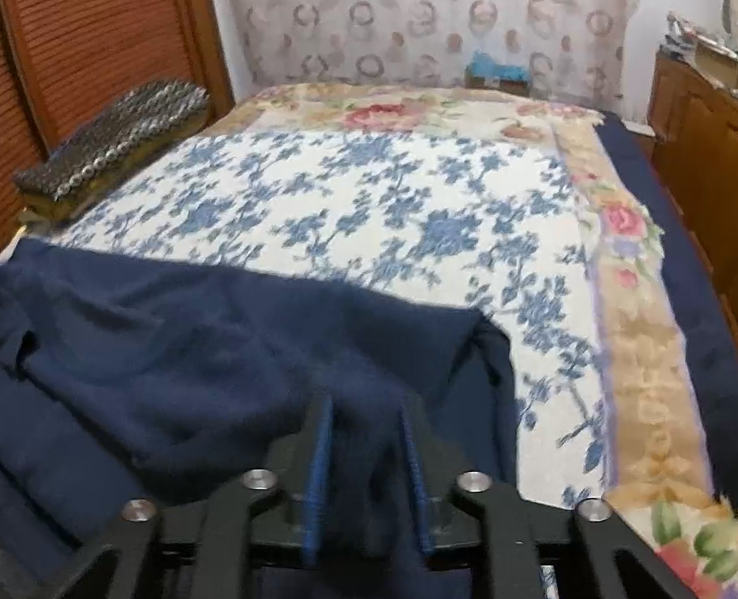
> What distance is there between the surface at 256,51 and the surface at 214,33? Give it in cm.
28.7 cm.
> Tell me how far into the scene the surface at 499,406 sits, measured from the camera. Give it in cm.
18.3 cm.
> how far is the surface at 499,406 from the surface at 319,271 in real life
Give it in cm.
15.5 cm.
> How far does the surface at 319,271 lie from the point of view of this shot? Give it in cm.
27.9 cm.
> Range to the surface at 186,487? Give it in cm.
15.2 cm.
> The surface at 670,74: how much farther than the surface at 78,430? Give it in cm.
110.2 cm.
